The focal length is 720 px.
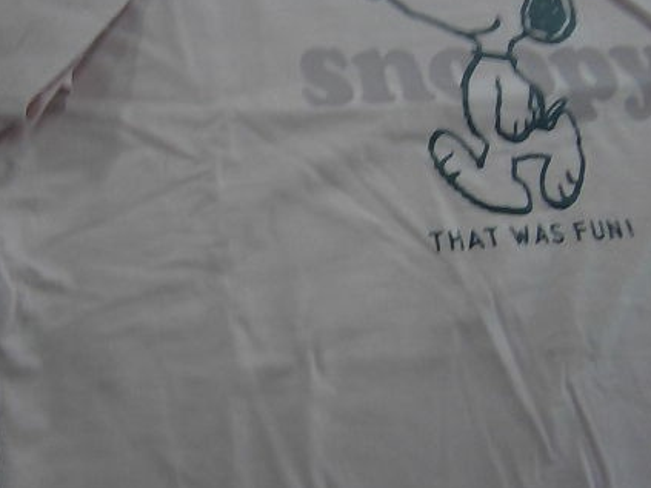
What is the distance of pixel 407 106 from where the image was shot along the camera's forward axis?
379 mm

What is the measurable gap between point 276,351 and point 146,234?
0.079 metres

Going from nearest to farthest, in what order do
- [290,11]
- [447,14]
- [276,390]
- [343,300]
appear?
1. [276,390]
2. [343,300]
3. [290,11]
4. [447,14]

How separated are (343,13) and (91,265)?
0.190 metres

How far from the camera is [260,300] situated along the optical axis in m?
0.327

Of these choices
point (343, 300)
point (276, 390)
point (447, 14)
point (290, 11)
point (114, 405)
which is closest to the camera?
point (114, 405)

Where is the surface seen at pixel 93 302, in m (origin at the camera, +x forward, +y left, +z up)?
(0.302, 0.100, -0.025)

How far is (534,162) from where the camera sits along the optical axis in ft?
1.283

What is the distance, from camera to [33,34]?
1.073 ft

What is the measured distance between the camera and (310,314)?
1.089 ft

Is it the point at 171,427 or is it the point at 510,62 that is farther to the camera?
the point at 510,62

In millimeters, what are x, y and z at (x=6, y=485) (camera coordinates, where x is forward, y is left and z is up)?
(277, 127, -96)

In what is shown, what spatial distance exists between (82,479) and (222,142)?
16.4 centimetres

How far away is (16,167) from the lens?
310 millimetres

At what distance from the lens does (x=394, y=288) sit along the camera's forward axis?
0.350 m

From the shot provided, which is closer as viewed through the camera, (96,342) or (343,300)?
(96,342)

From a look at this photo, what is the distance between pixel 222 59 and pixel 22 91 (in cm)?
9.8

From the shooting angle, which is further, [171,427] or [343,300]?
[343,300]

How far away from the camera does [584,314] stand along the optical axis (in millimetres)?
376

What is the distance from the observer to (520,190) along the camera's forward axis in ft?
1.263

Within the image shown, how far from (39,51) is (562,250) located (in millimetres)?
278

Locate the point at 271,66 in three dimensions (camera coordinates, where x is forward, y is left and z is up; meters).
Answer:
(0.363, 0.027, 0.090)

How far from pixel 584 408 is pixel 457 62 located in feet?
0.622
